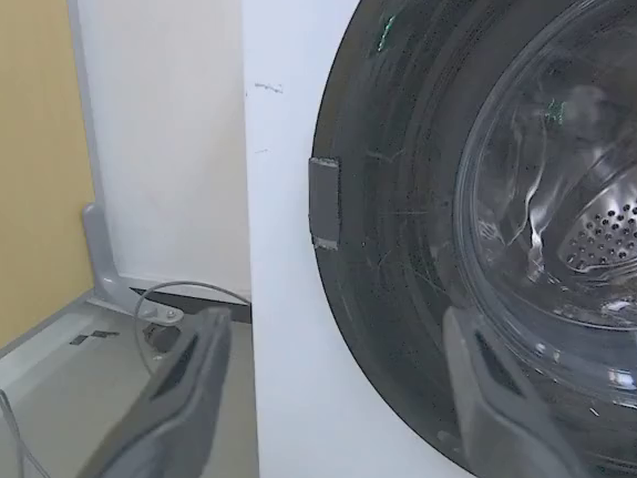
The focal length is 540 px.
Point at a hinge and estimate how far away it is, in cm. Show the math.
Position in the image: (325, 200)
Edge pixels: (324, 156), (324, 250)
Size in the image = 250 − 156 = 94 px
Physical size ≈ 6.3 cm
Distance from the camera = focal length × physical size ÷ size in the image = 540 × 6.3 ÷ 94 = 36.2 cm
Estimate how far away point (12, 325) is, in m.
0.897
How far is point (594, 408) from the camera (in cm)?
42.3
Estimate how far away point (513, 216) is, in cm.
41.2
